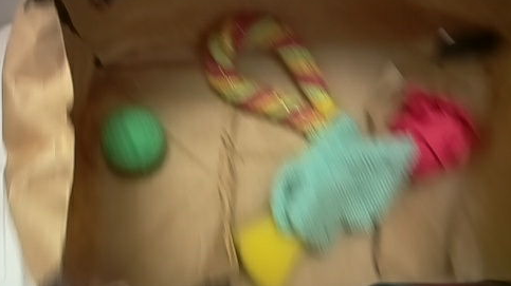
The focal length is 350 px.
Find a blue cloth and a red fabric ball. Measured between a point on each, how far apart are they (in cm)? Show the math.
Blue cloth: at (335, 190), depth ≈ 19.2 cm
Red fabric ball: at (439, 126), depth ≈ 18.8 cm
Offset across the image ≈ 6.9 cm
Depth offset = 19.2 − 18.8 = 0.4 cm
Total distance = √(offset across the image² + depth offset²) = √(6.9² + 0.4²) = 6.9 cm
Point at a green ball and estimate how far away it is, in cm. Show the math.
Position in the image: (133, 134)
Edges: (133, 107), (133, 173)
Size in pixels = 173 − 107 = 66 px
Actual size ≈ 4.1 cm
Distance from the camera = focal length × actual size ÷ size in pixels = 350 × 4.1 ÷ 66 = 21.7 cm
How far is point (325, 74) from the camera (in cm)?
23.9
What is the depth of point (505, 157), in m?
0.18
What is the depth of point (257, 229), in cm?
20.5
